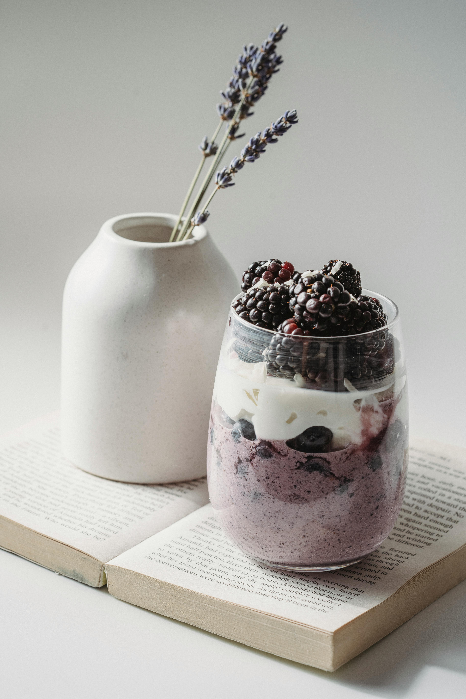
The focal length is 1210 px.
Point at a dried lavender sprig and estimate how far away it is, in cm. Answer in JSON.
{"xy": [256, 73], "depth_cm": 54.9}
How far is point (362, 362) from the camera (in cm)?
49.1
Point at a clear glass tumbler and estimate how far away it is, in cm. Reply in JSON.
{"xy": [308, 443], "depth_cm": 49.5}
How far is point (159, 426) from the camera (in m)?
0.609
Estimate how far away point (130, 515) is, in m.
0.586
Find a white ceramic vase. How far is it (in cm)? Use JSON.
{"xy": [143, 349], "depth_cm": 59.5}
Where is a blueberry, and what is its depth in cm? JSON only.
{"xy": [311, 440], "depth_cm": 49.4}
